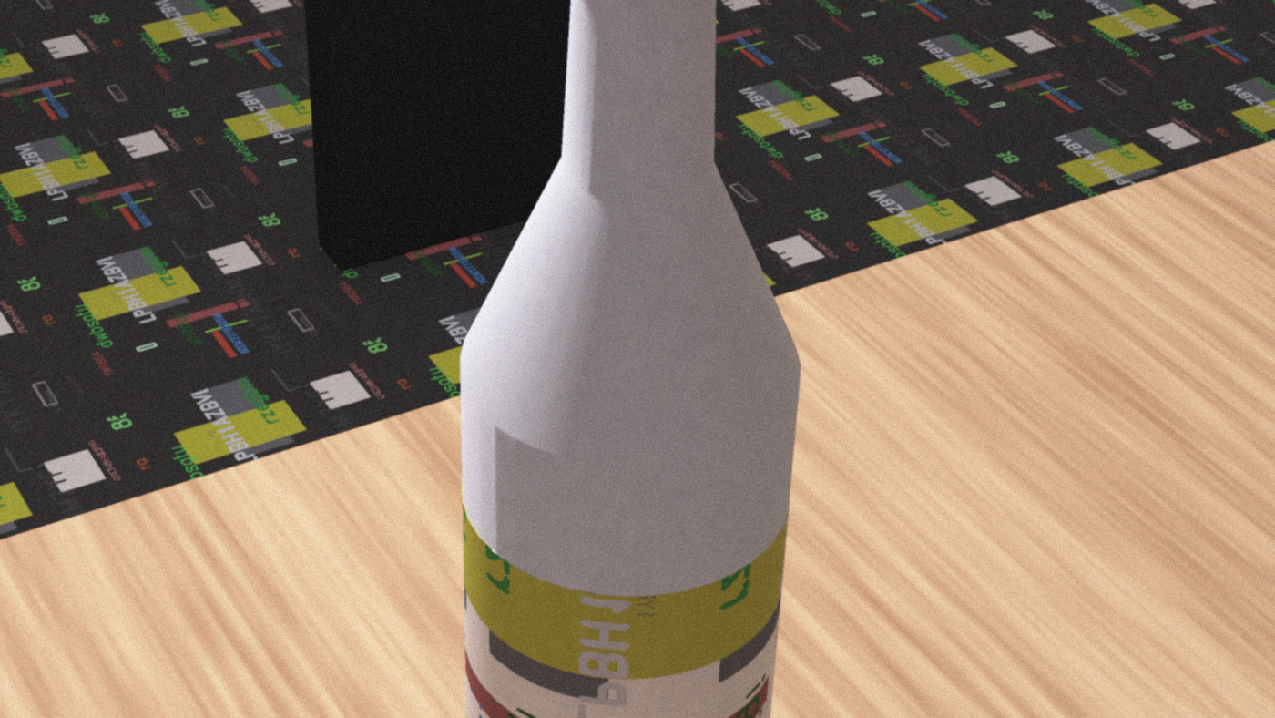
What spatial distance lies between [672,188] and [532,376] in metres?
0.051

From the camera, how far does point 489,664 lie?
52.9 cm

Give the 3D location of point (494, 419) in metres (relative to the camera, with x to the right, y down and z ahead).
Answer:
(-0.030, 0.013, 0.485)

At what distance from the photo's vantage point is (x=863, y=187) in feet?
7.229

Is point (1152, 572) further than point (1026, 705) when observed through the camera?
Yes

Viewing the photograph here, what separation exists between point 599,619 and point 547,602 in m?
0.012

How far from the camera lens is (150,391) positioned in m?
1.898

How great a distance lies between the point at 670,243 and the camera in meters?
0.466

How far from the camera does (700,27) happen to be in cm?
44.8

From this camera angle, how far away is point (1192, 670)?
0.701 m

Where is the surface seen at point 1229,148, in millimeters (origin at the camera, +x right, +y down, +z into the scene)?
(597, -212, 2286)

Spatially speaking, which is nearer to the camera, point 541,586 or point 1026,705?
point 541,586

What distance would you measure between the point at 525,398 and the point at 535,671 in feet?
0.238

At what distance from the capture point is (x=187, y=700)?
26.66 inches

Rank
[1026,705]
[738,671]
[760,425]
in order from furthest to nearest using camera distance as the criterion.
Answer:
[1026,705], [738,671], [760,425]

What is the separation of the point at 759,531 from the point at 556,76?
158.9 cm

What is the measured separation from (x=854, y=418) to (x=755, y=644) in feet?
0.933

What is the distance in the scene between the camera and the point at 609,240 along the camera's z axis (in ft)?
1.527

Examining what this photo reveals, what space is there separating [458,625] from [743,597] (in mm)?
215

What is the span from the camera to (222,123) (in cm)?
226.5

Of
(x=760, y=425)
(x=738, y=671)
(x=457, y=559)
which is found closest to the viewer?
(x=760, y=425)

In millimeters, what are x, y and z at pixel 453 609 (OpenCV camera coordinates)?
(-58, 79, 714)
